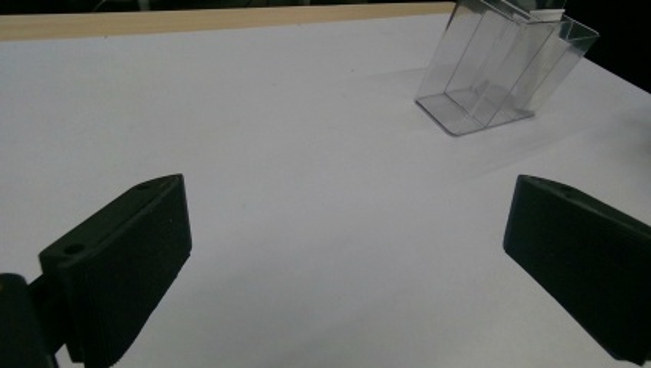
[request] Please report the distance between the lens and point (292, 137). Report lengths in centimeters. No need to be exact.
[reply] 26 cm
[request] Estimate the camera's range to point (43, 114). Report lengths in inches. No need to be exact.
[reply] 9 in
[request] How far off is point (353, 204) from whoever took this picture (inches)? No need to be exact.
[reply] 9 in
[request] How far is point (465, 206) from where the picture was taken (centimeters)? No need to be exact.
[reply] 24 cm
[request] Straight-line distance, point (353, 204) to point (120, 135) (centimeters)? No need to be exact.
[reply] 17 cm
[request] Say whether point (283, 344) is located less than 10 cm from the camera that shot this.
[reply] no
